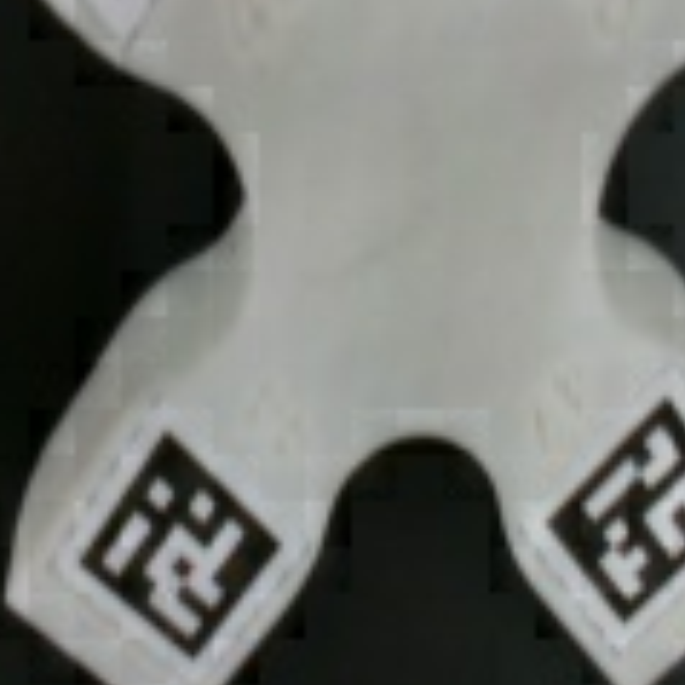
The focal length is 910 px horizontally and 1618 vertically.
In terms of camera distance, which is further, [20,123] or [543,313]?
[20,123]

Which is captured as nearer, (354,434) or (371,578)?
(354,434)

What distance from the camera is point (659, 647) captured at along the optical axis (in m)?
0.14

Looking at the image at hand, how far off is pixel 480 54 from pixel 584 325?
0.089 ft

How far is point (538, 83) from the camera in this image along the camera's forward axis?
9.7 cm

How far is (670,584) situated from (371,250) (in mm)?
58

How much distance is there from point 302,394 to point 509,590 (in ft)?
0.16

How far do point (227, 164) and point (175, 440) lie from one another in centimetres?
3.1

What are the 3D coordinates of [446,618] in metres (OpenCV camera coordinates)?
(0.017, 0.025, 0.148)

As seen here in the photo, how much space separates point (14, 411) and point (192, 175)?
0.04 meters

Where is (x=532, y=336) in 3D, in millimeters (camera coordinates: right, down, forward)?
(24, 0, 112)

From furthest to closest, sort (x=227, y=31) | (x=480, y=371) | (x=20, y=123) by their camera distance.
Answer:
(x=20, y=123)
(x=480, y=371)
(x=227, y=31)

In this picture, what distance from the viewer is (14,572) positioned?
0.13 meters

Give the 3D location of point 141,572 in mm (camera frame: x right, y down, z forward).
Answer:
(-28, 18, 128)

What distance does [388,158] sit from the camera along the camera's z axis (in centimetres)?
10.1

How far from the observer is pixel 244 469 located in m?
0.12

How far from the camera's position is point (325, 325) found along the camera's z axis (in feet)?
0.36

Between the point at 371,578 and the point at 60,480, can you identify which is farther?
the point at 371,578

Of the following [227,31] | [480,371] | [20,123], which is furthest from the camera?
[20,123]

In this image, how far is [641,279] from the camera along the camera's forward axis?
118 millimetres

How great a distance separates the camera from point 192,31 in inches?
3.66

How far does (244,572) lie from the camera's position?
0.421 ft

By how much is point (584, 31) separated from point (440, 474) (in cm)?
6.0
